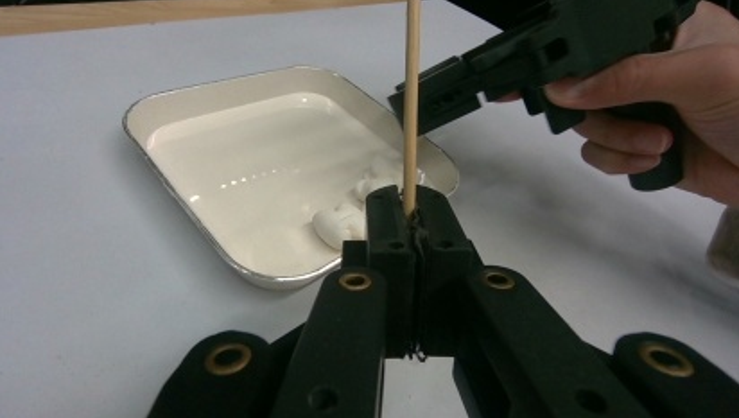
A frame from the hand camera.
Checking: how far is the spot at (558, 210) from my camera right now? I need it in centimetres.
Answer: about 26.5 cm
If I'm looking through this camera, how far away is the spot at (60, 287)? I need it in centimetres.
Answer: about 15.3 cm
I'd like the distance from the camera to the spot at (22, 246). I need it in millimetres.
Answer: about 161 mm
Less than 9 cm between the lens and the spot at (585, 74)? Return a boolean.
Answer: false
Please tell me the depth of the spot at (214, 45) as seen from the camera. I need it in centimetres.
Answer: about 31.5 cm
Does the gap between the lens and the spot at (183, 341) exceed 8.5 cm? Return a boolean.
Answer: true
